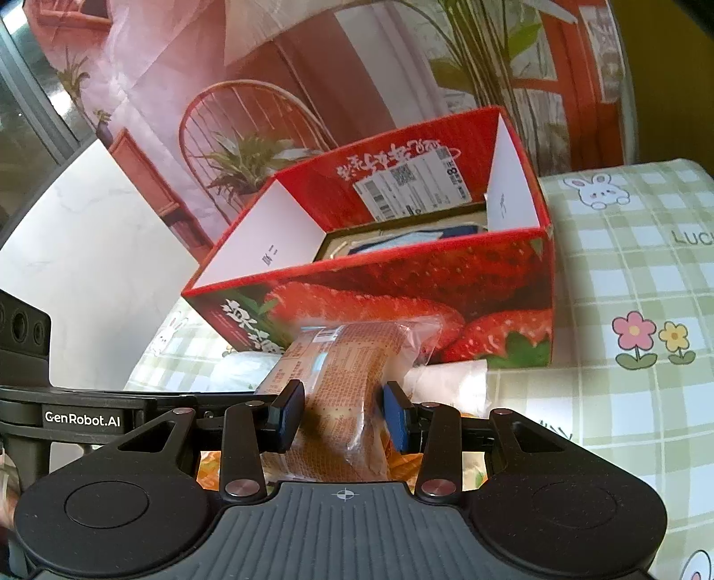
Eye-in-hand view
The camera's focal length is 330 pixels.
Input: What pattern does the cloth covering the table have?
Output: It has a pale green and white check with small cartoon flowers and a bunny.
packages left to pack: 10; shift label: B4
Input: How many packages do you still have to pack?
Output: 10 packages
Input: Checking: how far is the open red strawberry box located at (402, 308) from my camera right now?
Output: It's 217 millimetres away.
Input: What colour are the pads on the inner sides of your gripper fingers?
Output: Blue
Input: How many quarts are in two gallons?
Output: 8 quarts
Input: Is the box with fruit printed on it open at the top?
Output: Yes, the box is open and you can see inside it.
